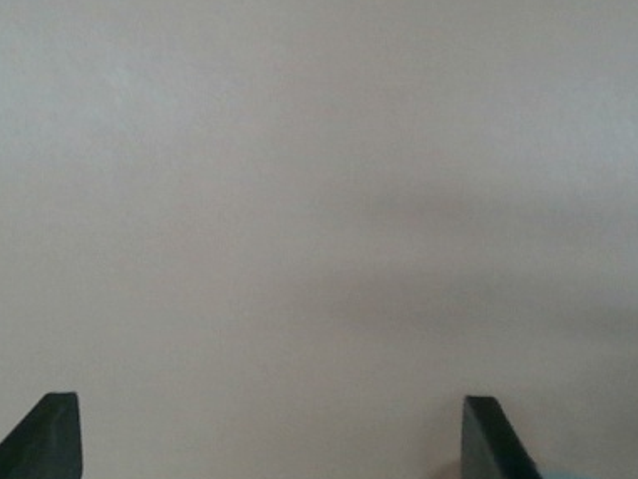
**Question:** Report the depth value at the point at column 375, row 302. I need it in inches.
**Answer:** 24.8 in.

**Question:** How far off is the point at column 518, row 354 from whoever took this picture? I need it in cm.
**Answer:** 64.7 cm.

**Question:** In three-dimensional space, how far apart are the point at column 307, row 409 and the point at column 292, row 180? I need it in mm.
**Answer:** 223 mm.

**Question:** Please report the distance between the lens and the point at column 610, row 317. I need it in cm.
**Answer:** 64.7 cm.

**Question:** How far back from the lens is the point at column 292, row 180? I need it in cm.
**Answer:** 61.1 cm.

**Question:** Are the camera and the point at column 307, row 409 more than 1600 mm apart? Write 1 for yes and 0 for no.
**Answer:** 0

